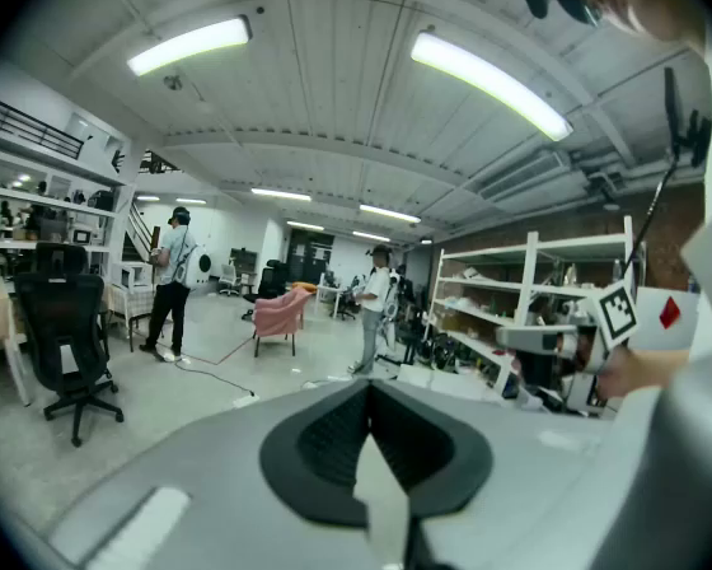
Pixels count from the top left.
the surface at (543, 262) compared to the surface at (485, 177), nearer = surface at (543, 262)
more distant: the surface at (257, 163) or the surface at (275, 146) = surface at (257, 163)
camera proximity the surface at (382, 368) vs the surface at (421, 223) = surface at (382, 368)
